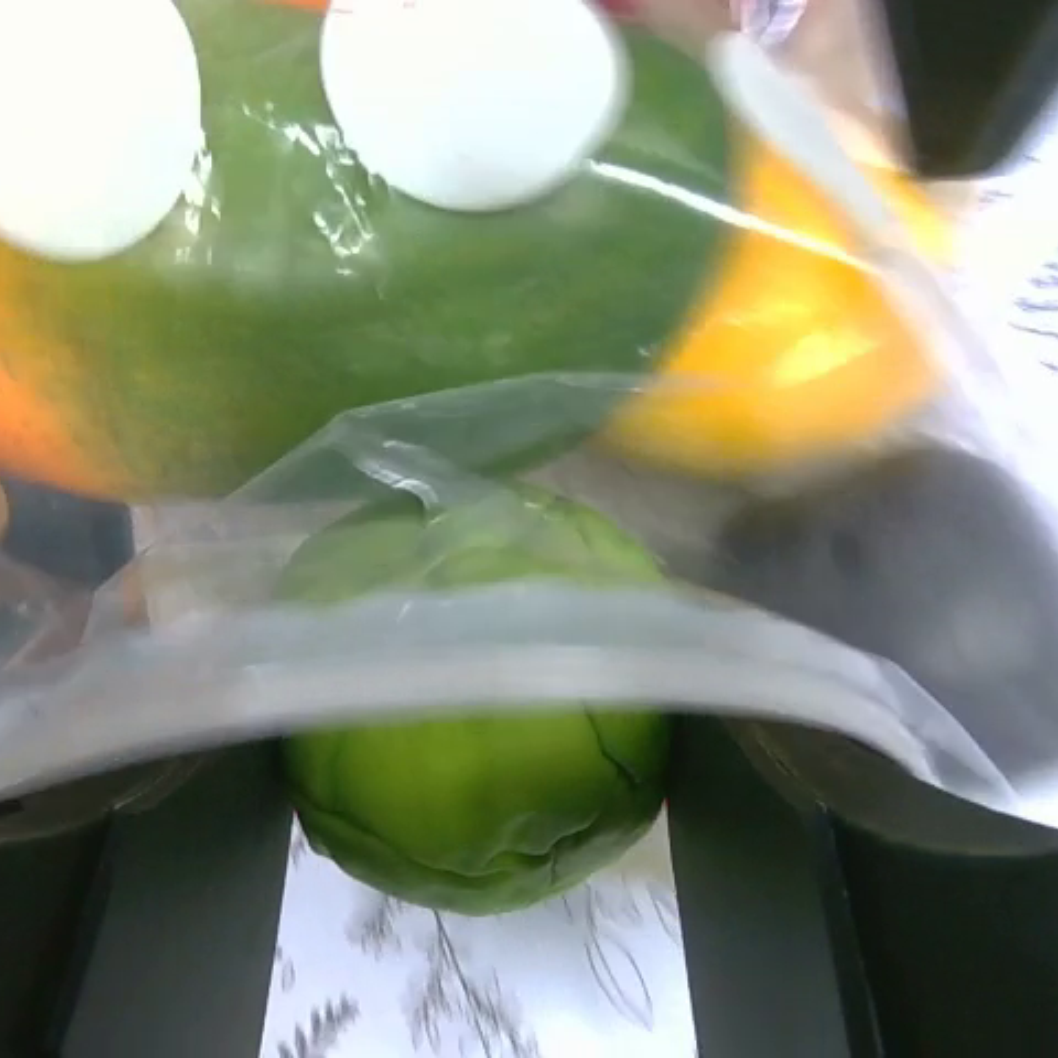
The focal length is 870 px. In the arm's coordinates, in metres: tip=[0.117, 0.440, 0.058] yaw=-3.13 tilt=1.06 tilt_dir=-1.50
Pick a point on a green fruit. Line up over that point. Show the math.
Green fruit: at (472, 814)
Spot straight below the gripper: (510, 661)
Error right in the image ≈ 0.003 m
Error up in the image ≈ -0.023 m
Image right, in the arm's axes = (cos(yaw), sin(yaw)) = (cos(-3.13), sin(-3.13)) = (-1.000, -0.012)
Image up, in the arm's axes = (-sin(yaw), cos(yaw)) = (0.012, -1.000)
Move = error right * image right + error up * image up = 0.003 * (-1.000, -0.012) + (-0.023) * (0.012, -1.000) = (-0.003, 0.023) m
New position = tip + move = (0.117, 0.440) + (-0.003, 0.023) = (0.114, 0.463) m
Distance to move = sqrt((-0.003)^2 + 0.023^2) = 0.023 m
Lined up before the move (within 0.02 m)? 0.023 >= 0.02, so no
